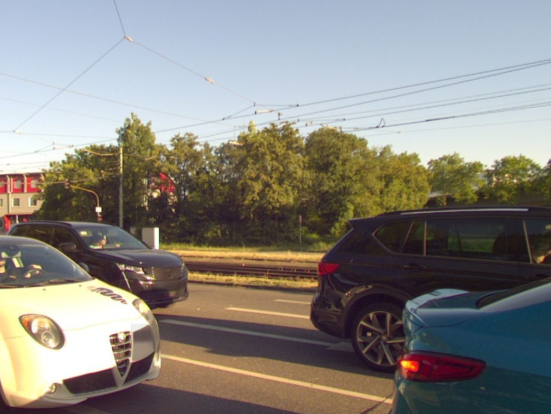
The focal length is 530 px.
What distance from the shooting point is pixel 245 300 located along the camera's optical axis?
446 inches

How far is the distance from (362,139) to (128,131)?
26.8 meters

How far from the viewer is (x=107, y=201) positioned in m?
65.9

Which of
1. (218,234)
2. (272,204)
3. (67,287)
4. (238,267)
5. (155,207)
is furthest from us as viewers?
(155,207)

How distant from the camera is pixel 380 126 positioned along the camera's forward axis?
72.8ft

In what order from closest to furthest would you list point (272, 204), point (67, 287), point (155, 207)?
point (67, 287) < point (272, 204) < point (155, 207)

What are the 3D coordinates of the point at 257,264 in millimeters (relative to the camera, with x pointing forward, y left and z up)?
(24866, 890, -2629)

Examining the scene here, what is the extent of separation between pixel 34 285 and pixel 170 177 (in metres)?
52.2

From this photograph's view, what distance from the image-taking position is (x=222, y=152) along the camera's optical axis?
62.4 meters

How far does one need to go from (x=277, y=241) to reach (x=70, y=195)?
91.3 ft

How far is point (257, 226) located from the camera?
159 ft

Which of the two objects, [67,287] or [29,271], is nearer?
[67,287]

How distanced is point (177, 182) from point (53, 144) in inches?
1217

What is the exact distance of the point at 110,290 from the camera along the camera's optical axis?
15.7 ft

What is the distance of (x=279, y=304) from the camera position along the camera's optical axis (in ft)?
35.7

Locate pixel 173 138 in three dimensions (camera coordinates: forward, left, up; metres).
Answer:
(56.42, 11.02, 7.27)

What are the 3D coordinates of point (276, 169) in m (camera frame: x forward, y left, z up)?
(47.60, 0.02, 3.22)

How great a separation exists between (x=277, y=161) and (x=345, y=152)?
237 inches

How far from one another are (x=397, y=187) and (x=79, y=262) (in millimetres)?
59377

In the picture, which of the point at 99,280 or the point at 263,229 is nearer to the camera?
the point at 99,280

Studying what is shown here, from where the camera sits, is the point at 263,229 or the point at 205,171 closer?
the point at 263,229

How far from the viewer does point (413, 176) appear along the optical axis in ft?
209

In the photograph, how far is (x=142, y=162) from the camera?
6083 centimetres
